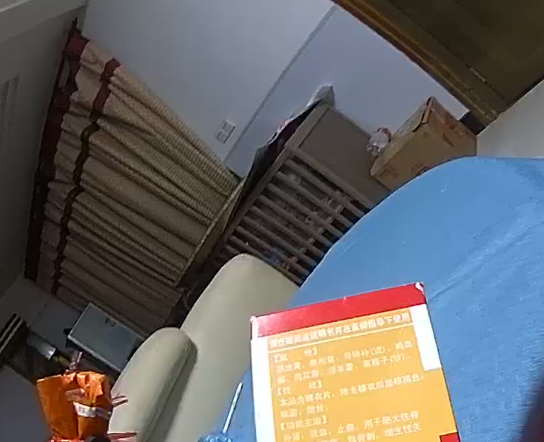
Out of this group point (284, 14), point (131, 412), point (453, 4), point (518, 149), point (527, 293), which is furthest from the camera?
point (284, 14)

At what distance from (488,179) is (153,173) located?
3275 mm

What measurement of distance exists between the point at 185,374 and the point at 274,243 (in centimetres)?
172.0

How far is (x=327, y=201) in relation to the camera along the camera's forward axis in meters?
2.494

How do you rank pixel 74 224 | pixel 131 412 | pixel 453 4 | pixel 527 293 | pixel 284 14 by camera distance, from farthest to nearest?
1. pixel 74 224
2. pixel 284 14
3. pixel 453 4
4. pixel 131 412
5. pixel 527 293

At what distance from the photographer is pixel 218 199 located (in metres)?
3.543

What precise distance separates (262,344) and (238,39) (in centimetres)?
298.0

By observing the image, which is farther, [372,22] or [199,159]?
[199,159]

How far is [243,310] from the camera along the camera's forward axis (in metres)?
1.262

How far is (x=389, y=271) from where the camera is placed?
642mm

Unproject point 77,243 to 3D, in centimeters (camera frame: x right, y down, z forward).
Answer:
(-191.0, 12.3, 432.9)

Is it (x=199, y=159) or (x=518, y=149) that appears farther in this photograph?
(x=199, y=159)

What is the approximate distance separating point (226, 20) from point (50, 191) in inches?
91.30

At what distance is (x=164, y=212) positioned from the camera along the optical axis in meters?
3.762

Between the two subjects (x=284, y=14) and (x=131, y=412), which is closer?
(x=131, y=412)

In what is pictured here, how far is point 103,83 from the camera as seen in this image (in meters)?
3.195

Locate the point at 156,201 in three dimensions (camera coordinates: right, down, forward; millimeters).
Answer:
(-940, -187, 3735)

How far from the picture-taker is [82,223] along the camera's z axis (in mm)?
4147

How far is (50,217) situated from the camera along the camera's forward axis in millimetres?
4237

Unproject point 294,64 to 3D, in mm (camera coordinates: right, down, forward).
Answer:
(101, -984, 2805)

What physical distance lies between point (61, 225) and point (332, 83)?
2913mm

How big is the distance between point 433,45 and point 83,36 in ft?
7.945

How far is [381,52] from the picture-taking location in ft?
8.458
